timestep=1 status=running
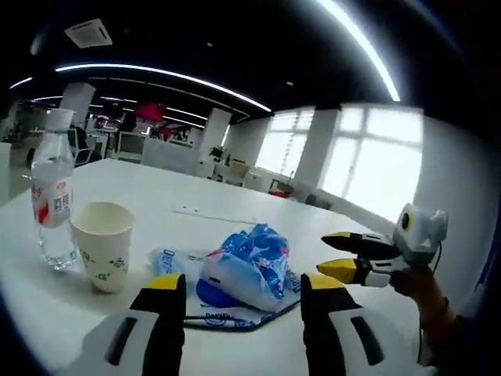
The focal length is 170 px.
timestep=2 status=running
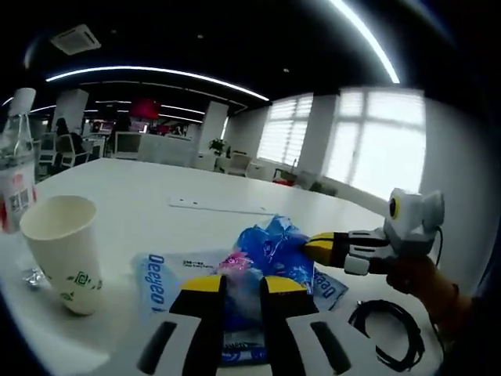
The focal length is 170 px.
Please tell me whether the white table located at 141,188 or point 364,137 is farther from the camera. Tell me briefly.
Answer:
Point 364,137, by depth.
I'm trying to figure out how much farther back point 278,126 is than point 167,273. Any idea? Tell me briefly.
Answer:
Around 381.9 centimeters deeper.
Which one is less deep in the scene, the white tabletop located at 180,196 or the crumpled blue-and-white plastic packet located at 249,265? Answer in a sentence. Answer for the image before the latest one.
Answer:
The crumpled blue-and-white plastic packet is nearer the lens.
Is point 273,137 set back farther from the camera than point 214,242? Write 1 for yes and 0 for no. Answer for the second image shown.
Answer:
1
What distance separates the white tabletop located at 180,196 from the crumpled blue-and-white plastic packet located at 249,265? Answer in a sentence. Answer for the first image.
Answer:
It's about 42.3 centimeters.
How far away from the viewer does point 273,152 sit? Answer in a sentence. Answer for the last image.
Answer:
The camera is 404.3 centimeters from point 273,152.
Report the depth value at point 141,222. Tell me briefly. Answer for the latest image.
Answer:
23.9 centimeters or so.
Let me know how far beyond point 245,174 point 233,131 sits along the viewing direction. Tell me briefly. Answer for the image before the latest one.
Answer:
Looks like 249.1 centimeters.
